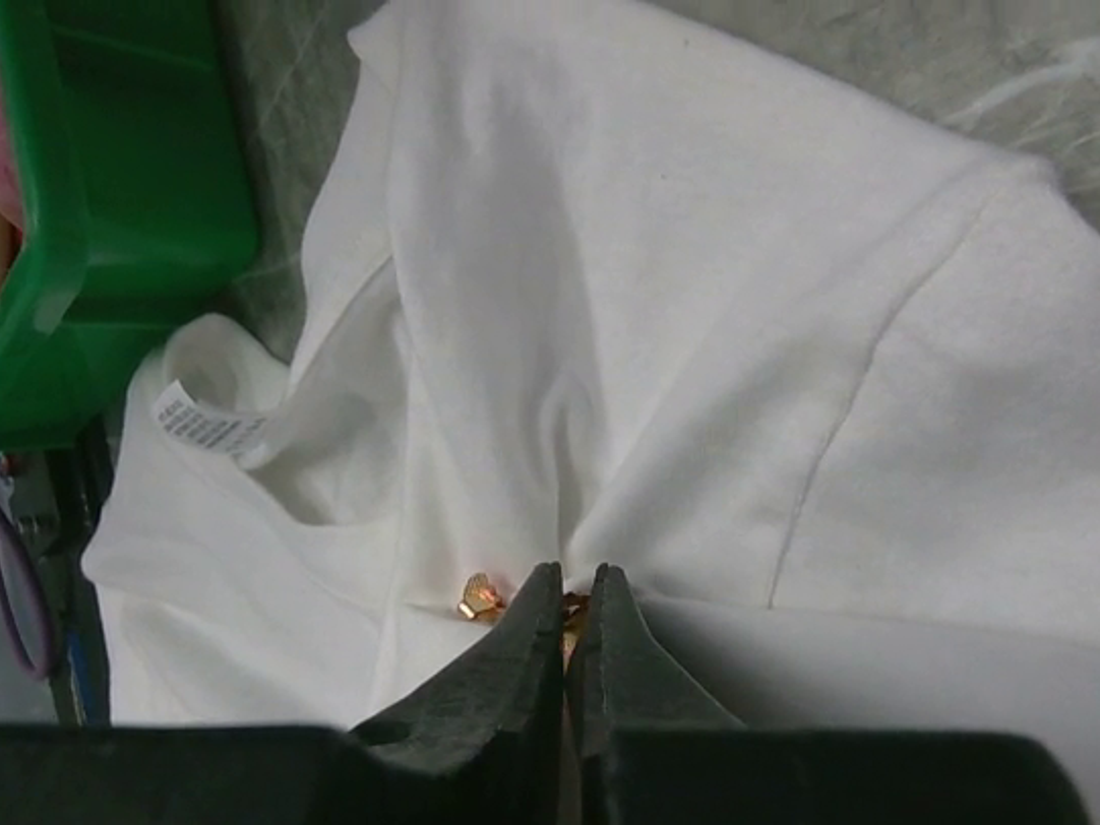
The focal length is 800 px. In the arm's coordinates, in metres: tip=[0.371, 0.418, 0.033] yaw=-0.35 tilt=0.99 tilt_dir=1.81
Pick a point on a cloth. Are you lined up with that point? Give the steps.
Cloth: at (665, 309)
Spot straight below the gripper: (590, 579)
Offset right in the image ≈ 0.015 m
Offset up in the image ≈ 0.050 m
Image right, in the arm's axes = (cos(yaw), sin(yaw)) = (cos(-0.35), sin(-0.35)) = (0.939, -0.343)
Image up, in the arm's axes = (-sin(yaw), cos(yaw)) = (0.343, 0.939)
Move = offset right × image right + offset up × image up = 0.015 × (0.939, -0.343) + 0.050 × (0.343, 0.939) = (0.031, 0.042) m
Goal = tip + move = (0.371, 0.418) + (0.031, 0.042) = (0.402, 0.460) m
Distance to move = √(0.031² + 0.042²) = 0.052 m
Lined up (within 0.02 m)? 0.052 ≥ 0.02, so no
